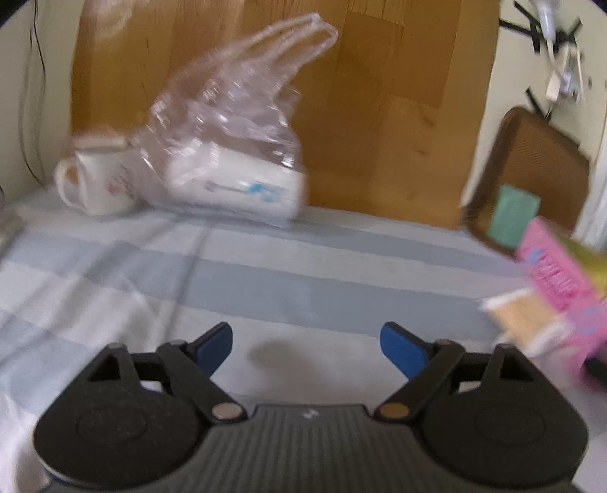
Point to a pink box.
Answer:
(558, 273)

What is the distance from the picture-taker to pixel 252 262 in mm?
255

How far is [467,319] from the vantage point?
0.765 feet

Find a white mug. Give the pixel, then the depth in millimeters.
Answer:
[99,182], 257 millimeters

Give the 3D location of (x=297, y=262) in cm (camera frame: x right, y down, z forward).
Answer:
(-1.2, 0.2, 26.9)

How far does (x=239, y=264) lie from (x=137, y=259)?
9.7cm

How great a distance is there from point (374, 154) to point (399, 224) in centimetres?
12.5

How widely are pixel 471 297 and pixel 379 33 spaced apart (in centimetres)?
39.2

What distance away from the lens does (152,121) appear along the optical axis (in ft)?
0.927

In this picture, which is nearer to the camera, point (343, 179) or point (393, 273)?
point (393, 273)

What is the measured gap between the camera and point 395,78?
1.186ft

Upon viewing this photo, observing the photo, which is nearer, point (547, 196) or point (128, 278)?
point (128, 278)

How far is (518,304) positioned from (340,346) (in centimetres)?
17.1

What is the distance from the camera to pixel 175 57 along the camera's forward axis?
0.330 m

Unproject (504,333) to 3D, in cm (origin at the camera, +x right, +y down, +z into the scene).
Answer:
(18.5, 7.0, 21.7)

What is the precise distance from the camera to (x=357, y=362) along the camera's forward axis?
178mm

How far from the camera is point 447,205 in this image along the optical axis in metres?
0.482

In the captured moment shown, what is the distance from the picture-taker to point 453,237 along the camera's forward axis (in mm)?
417

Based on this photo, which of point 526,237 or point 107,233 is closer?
point 107,233

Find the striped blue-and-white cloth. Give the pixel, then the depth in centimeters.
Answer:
[266, 266], 25.5 centimeters
